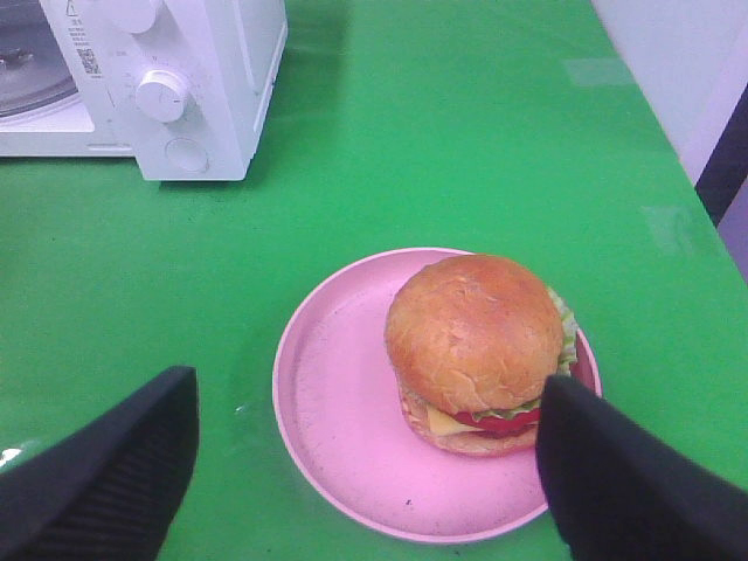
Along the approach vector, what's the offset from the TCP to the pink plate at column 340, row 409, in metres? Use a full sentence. The approach depth from the fingertips to the pink plate at column 340, row 409 is about 0.223 metres.
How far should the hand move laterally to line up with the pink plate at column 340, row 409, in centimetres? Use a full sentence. The left/right gap between the gripper fingers and the pink plate at column 340, row 409 measures 1.7 centimetres to the left.
